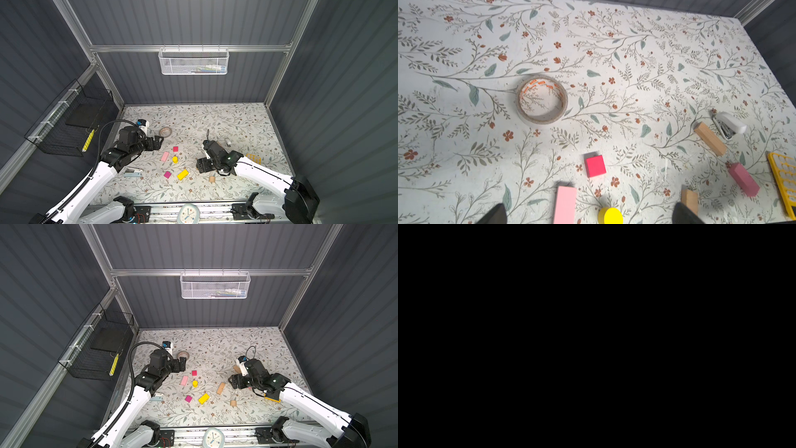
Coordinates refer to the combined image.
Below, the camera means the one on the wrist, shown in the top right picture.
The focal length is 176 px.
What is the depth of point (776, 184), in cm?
40.9
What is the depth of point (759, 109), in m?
0.498
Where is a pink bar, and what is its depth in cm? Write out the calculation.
Pixel: (564, 209)
Endpoints: (554, 209), (574, 212)
Apparent span = √((574 − 554)² + (212 − 209)²) = 20 px
Physical span ≈ 3.0 cm
Distance = focal length × physical span / apparent span = 176 × 3.0 / 20 = 26.4 cm
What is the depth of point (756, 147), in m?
0.438
